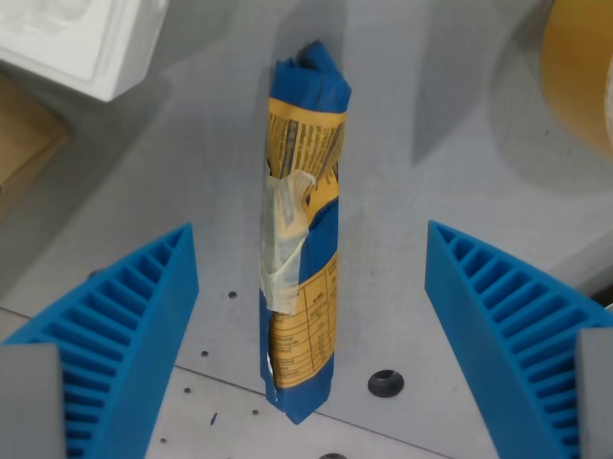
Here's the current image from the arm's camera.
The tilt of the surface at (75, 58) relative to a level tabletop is 4 deg.
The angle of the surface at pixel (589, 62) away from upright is 1 deg.
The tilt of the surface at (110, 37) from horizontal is 26 deg.
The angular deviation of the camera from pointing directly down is 27 deg.
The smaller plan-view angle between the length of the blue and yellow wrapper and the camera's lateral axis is 89 deg.
